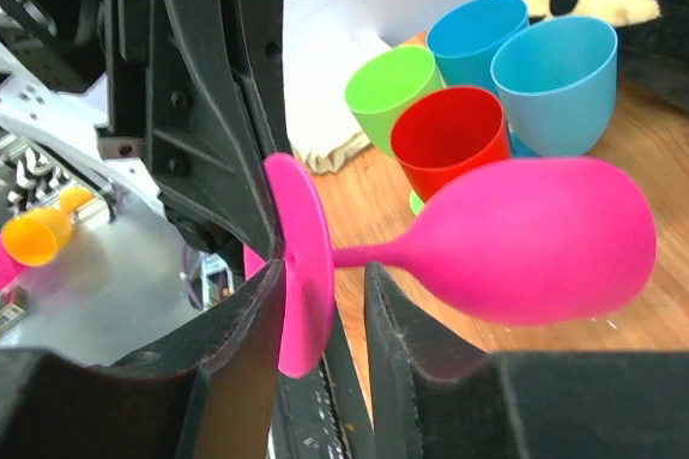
If the wrist turned the camera toward the red cup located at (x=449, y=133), would it be turning left or right? Answer: right
Which side of the gripper, from the camera's view, would a correct description put the red cup on, right or left? Answer: right
